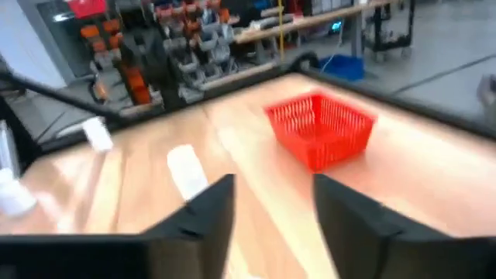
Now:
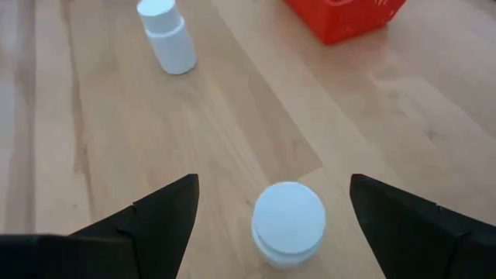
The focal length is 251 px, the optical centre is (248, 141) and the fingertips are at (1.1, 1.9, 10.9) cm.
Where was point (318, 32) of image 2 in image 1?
[305, 163]
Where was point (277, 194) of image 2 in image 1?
out of view
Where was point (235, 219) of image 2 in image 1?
out of view
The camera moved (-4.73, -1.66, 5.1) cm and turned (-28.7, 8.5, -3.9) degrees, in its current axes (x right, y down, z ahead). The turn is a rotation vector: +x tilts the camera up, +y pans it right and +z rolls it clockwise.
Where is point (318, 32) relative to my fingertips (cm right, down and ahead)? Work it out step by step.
In image 1: (305, 163)
Lens distortion: small
Without the rotation = (305, 163) rotated by (28.7, -8.5, 3.9) degrees = (272, 35)
Parallax in x = 272 − 318 = -46 px
Pixels from centre = 272 − 248 = 24 px
Depth = (focal length × move right − pixels from centre × move ahead) / parallax = (251 × (-4.73) − 24 × 5.1) / (-46) = (-1187.23 − 122.4) / (-46) = -1309.63 / (-46) = 28.5 cm
Right of the camera = (x − centre x) × depth / focal length = (318 − 248) × 28.5 / 251 = 7.9 cm
Down from the camera = (y − centre y) × depth / focal length = (32 − 141) × 28.5 / 251 = -12.4 cm
From the fingertips = (right, down, depth) − fingertips = (7.9, -12.4, 28.5) − (1.1, 1.9, 10.9) = (6.8, -14.3, 17.6) cm
Between the fingers? no
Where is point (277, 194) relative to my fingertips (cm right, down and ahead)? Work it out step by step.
In image 1: out of view, so can't triangulate
Depth by eye ≈ 13.6 cm
Right of the camera = (x − centre x) × depth / focal length = (277 − 248) × 13.6 / 251 = 1.6 cm
Down from the camera = (y − centre y) × depth / focal length = (194 − 141) × 13.6 / 251 = 2.9 cm
From the fingertips = (right, down, depth) − fingertips = (1.6, 2.9, 13.6) − (1.1, 1.9, 10.9) = (0.5, 1.0, 2.7) cm
Between the fingers? no
